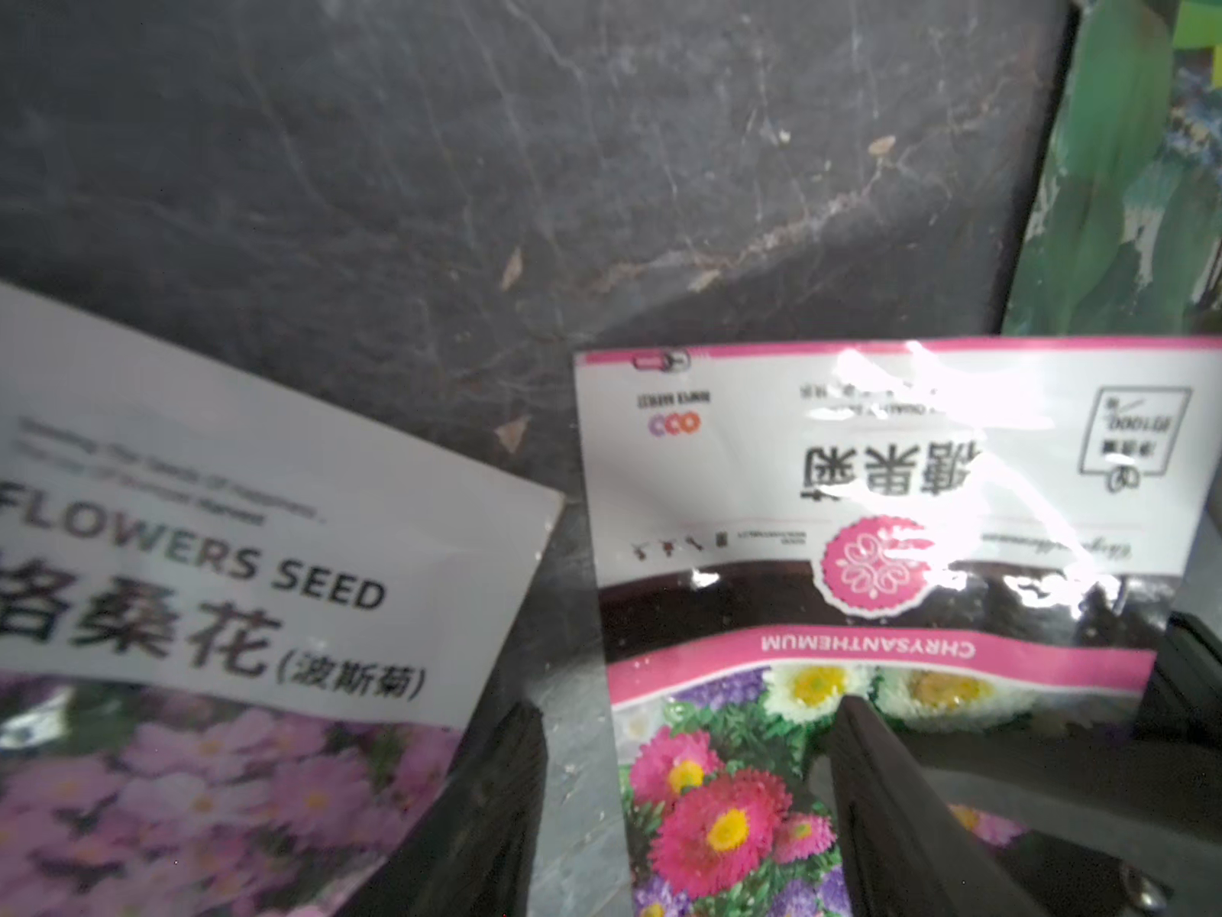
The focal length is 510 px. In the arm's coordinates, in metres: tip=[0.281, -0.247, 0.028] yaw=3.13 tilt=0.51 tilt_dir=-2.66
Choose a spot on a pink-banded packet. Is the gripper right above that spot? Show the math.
Pink-banded packet: pixel (903, 523)
Going straight down, the gripper lands at: (658, 695)
Gap right in the image ≈ 0.040 m
Gap up in the image ≈ 0.036 m
Image right, in the arm's axes = (cos(yaw), sin(yaw)) = (cos(3.13), sin(3.13)) = (-1.000, 0.012)
Image up, in the arm's axes = (-sin(yaw), cos(yaw)) = (-0.012, -1.000)
Move = gap right × image right + gap up × image up = 0.040 × (-1.000, 0.012) + 0.036 × (-0.012, -1.000) = (-0.040, -0.036) m
New position = tip + move = (0.281, -0.247) + (-0.040, -0.036) = (0.241, -0.283) m
Distance to move = √((-0.040)² + (-0.036)²) = 0.054 m
Lined up (within 0.02 m)? 0.054 ≥ 0.02, so no
